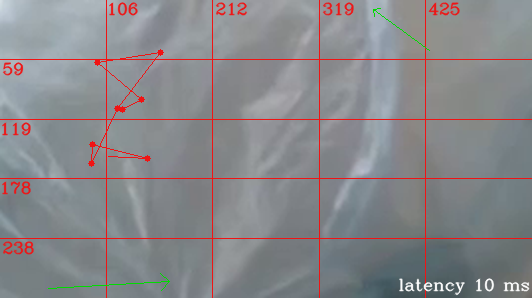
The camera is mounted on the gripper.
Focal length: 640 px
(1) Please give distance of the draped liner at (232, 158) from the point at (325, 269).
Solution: I'd say 2.3 centimeters.
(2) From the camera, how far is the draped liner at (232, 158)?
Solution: The depth is 10.3 centimeters.
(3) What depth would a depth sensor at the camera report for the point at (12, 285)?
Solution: Roughly 11.2 centimeters from the viewpoint.
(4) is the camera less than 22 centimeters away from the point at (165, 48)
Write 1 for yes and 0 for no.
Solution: 1
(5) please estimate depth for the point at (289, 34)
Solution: Maybe 10.1 centimeters.
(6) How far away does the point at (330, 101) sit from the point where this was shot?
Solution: Roughly 9.8 centimeters.
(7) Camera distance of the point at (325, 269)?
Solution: Its depth is about 10.1 centimeters.
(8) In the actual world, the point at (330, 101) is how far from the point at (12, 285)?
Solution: Somewhere around 6.1 centimeters.
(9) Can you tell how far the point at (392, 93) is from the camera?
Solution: Depth: 9.6 centimeters.
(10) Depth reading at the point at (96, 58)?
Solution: 10.7 centimeters, roughly.
